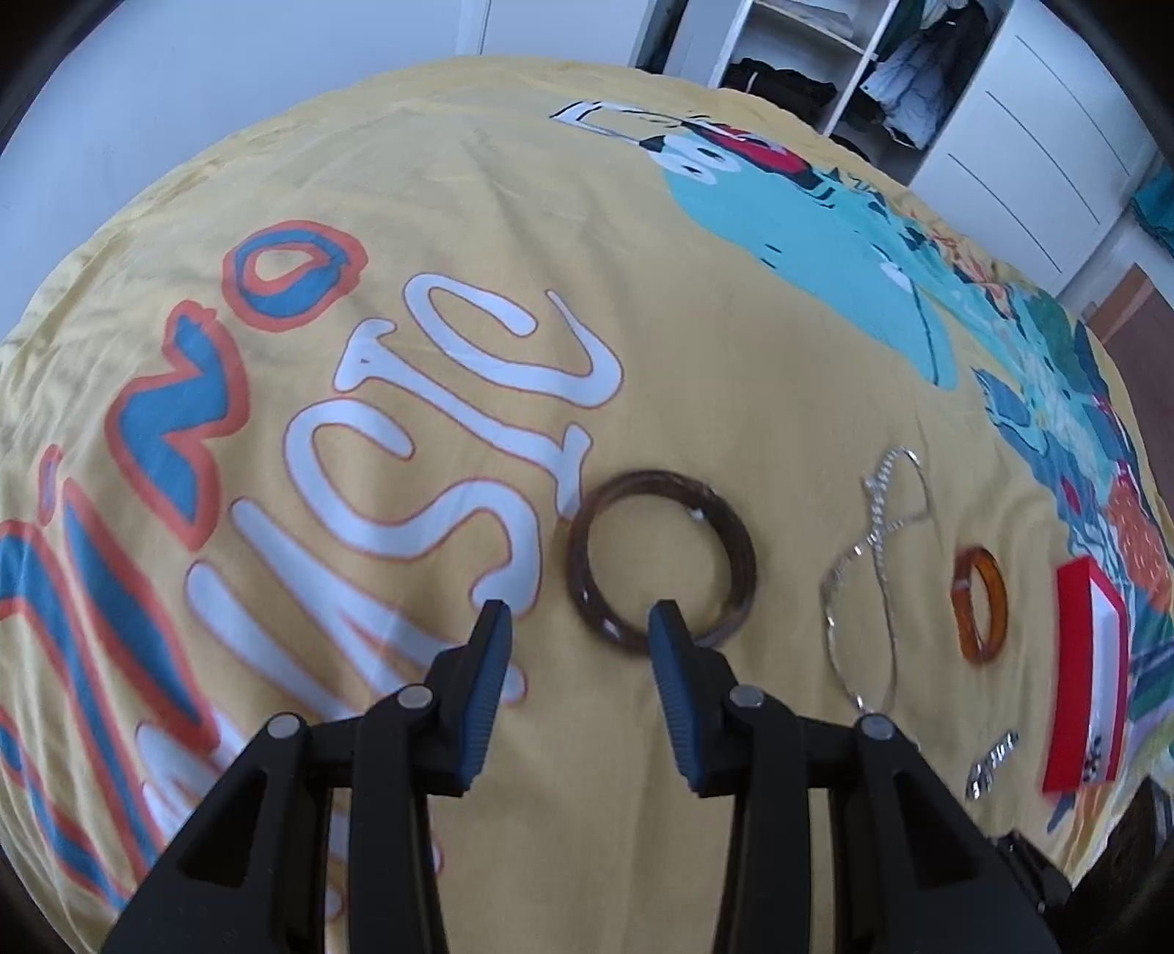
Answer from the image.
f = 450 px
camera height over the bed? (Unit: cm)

14.4 centimeters

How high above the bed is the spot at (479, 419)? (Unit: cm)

0.0 centimeters

